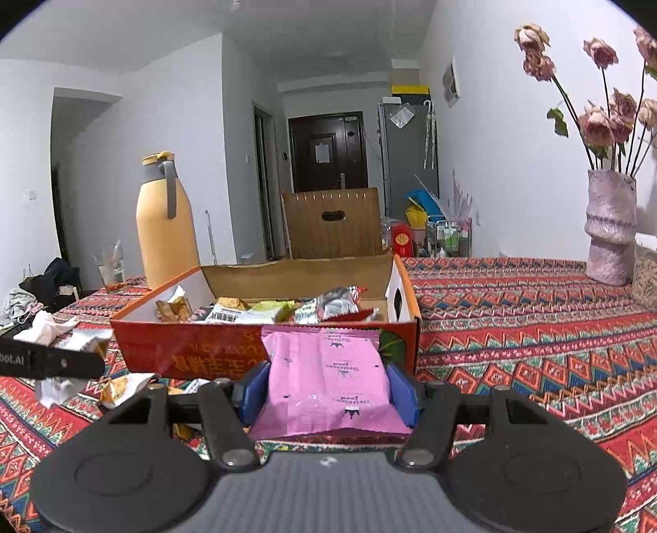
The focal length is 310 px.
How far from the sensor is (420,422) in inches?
2.81

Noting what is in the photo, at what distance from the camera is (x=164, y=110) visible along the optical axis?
2.349 meters

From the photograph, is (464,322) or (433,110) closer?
(464,322)

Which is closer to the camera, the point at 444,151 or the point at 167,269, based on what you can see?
the point at 167,269

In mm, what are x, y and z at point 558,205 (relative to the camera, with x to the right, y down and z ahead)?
(792, -314, 804)

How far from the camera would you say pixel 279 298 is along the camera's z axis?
1.585 ft

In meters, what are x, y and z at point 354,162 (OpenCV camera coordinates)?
(0.392, -2.071, 4.437)

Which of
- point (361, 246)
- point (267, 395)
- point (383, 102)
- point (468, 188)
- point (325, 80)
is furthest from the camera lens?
point (325, 80)

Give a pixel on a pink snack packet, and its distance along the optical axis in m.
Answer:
(329, 381), 0.119 m

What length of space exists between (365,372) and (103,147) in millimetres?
4014

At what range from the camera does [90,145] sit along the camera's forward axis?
252.3cm

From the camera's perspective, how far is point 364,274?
0.450 m

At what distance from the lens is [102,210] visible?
9.224 feet

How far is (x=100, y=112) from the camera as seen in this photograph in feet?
7.775

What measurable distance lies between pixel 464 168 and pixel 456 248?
0.603 m

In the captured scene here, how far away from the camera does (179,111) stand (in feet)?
7.706

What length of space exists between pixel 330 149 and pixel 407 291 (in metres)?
4.705

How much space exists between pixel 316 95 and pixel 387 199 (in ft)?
8.337
